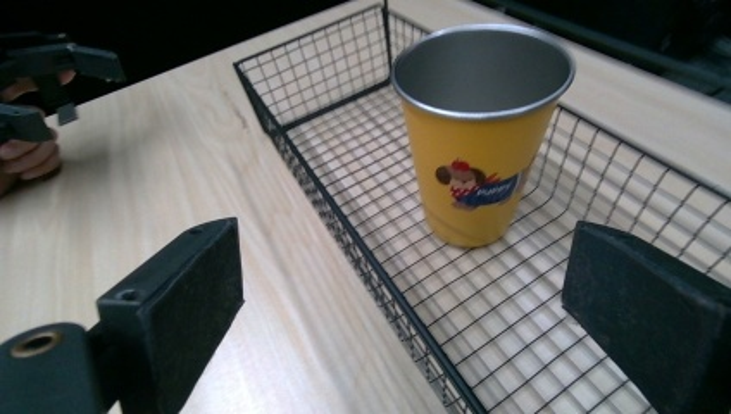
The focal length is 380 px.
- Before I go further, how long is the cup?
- 0.110 meters
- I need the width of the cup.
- 0.072 meters
